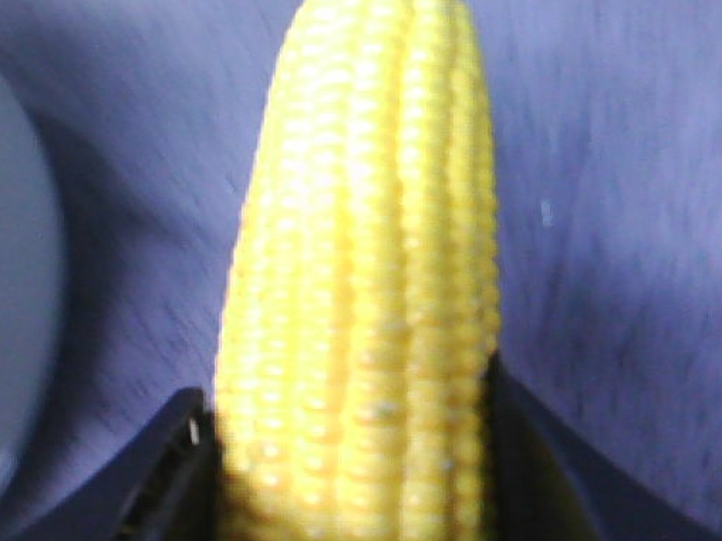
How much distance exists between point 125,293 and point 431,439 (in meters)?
0.188

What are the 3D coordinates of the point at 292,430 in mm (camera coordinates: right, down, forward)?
(-9, 21, 93)

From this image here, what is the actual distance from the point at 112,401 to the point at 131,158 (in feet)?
0.311

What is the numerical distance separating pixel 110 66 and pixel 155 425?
233 mm

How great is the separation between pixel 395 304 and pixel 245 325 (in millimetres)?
22

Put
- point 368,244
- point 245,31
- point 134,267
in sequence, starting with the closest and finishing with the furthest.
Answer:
point 368,244
point 134,267
point 245,31

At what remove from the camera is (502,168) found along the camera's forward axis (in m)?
0.243

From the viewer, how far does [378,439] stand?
0.307 ft

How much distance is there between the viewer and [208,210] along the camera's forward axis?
26.0 cm

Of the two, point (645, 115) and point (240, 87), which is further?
point (240, 87)

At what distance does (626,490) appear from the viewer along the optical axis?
0.269 ft

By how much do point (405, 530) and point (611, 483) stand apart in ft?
0.086

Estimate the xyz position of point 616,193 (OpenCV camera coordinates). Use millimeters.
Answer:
(83, -25, 233)

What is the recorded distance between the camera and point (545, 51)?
0.825 ft

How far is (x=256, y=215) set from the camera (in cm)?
10.8

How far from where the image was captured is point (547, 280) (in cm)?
22.9

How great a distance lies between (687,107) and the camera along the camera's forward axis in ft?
0.775

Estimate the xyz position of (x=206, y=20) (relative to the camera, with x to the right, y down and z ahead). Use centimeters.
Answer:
(-6.4, -10.4, 28.7)

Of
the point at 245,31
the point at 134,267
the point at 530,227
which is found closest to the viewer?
the point at 530,227

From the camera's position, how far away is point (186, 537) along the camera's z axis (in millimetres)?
97

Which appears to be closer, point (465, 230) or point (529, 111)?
point (465, 230)

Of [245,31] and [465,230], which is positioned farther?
[245,31]

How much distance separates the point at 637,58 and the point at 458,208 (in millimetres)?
171
